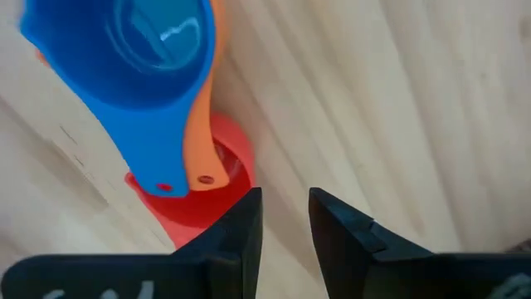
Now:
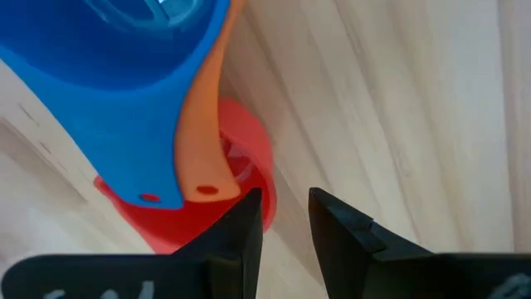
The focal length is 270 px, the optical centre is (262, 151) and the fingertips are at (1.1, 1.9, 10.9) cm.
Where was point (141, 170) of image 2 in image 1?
[161, 165]
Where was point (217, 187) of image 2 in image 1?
[213, 178]
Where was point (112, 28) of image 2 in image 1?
[136, 71]
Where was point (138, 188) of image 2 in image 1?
[156, 179]
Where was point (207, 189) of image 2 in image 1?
[206, 180]
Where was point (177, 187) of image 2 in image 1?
[185, 178]
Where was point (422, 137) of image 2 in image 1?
[366, 137]
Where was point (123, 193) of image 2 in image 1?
[145, 184]
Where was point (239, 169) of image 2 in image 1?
[229, 166]
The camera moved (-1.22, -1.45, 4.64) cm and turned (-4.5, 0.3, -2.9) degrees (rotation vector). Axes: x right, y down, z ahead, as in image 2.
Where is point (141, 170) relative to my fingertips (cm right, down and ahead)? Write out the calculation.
Match in image 1: (161, 165)
Lens distortion: small
With the camera's turn undone = (161, 165) rotated by (4.5, -0.3, 2.9) degrees = (159, 139)
Parallax in y = 139 - 170 = -31 px
Pixels from centre = 139 - 151 = -12 px
Depth = (focal length * move down - pixels from centre * move ahead) / parallax = (270 * (-1.45) - (-12) * 4.64) / (-31) = (-391.5 - (-55.68)) / (-31) = -335.82 / (-31) = 10.8 cm
Right of the camera = (x - centre x) * depth / focal length = (141 - 262) * 10.8 / 270 = -4.8 cm
Down from the camera = (y - centre y) * depth / focal length = (170 - 151) * 10.8 / 270 = 0.8 cm
From the fingertips = (right, down, depth) - fingertips = (-4.8, 0.8, 10.8) - (1.1, 1.9, 10.9) = (-5.9, -1.1, -0.1) cm
Between the fingers? no
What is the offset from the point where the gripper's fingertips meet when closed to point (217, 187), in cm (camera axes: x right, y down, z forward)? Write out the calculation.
Match in image 1: (213, 178)
Lens distortion: small
With the camera's turn undone = (213, 178) rotated by (4.5, -0.3, 2.9) degrees = (211, 154)
Parallax in y = 154 - 187 = -33 px
Pixels from centre = 154 - 151 = 3 px
Depth = (focal length * move down - pixels from centre * move ahead) / parallax = (270 * (-1.45) - 3 * 4.64) / (-33) = (-391.5 - 13.92) / (-33) = -405.42 / (-33) = 12.3 cm
Right of the camera = (x - centre x) * depth / focal length = (217 - 262) * 12.3 / 270 = -2.0 cm
Down from the camera = (y - centre y) * depth / focal length = (187 - 151) * 12.3 / 270 = 1.6 cm
From the fingertips = (right, down, depth) - fingertips = (-2.0, 1.6, 12.3) - (1.1, 1.9, 10.9) = (-3.1, -0.3, 1.4) cm
Between the fingers? maybe
